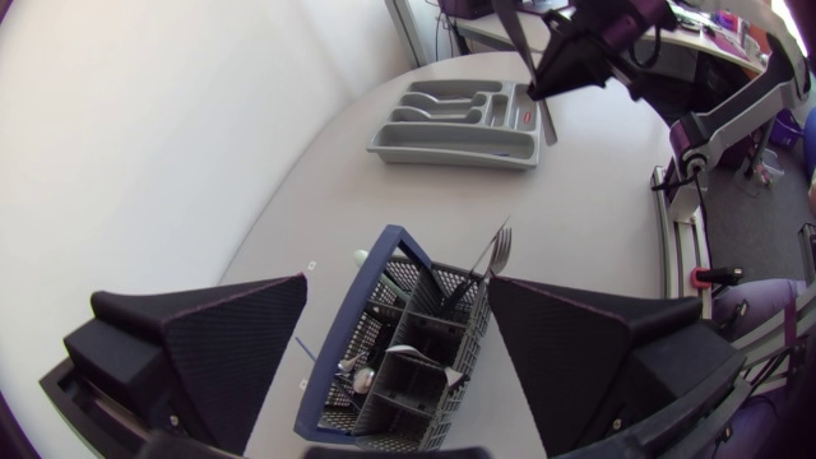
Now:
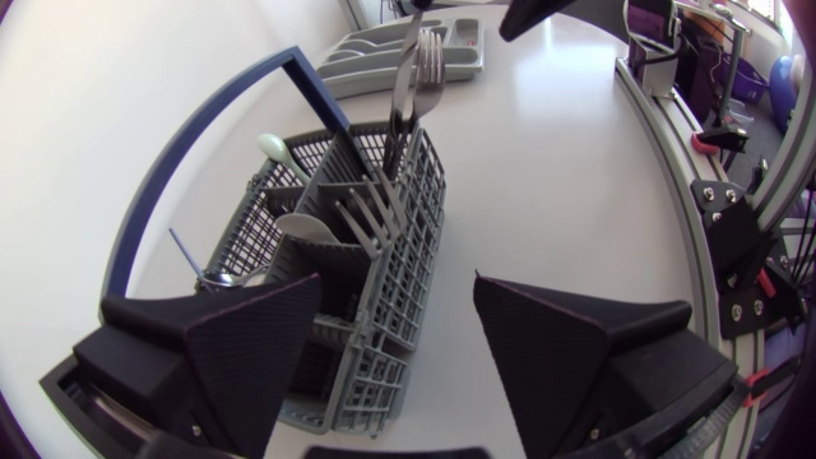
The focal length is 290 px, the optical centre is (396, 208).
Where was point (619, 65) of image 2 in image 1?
[656, 173]
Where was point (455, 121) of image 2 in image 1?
[508, 220]
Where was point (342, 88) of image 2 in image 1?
[404, 157]
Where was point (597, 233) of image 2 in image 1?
hidden
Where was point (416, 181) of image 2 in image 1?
[477, 320]
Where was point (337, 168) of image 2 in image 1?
[420, 294]
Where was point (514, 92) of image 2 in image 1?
[561, 192]
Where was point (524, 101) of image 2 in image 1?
[568, 205]
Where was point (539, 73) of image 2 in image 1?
[586, 169]
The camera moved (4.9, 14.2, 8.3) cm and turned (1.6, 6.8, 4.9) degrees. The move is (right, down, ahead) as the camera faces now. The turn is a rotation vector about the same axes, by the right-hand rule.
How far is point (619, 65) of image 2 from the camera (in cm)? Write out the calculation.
In image 1: (656, 173)
Lens distortion: too large to triangulate
Estimated depth ≈ 31.8 cm
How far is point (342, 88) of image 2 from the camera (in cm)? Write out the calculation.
In image 1: (404, 157)
Lens distortion: too large to triangulate
Estimated depth ≈ 51.5 cm
